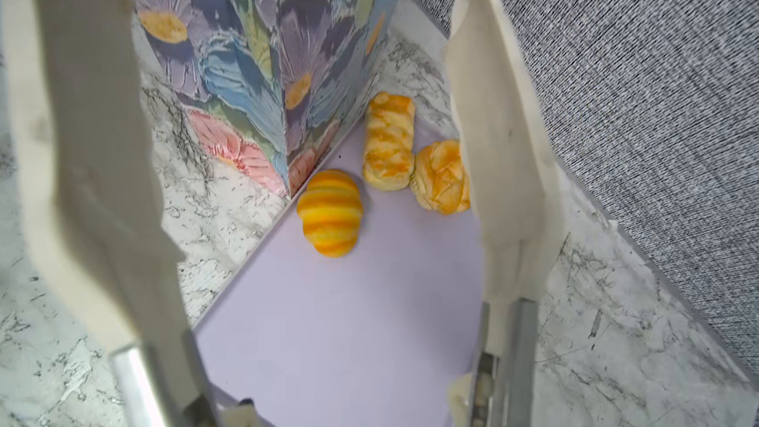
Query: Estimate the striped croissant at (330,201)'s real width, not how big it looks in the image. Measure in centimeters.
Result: I'd say 6.3 centimeters.
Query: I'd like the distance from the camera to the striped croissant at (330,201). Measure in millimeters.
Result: Estimated at 296 millimeters.
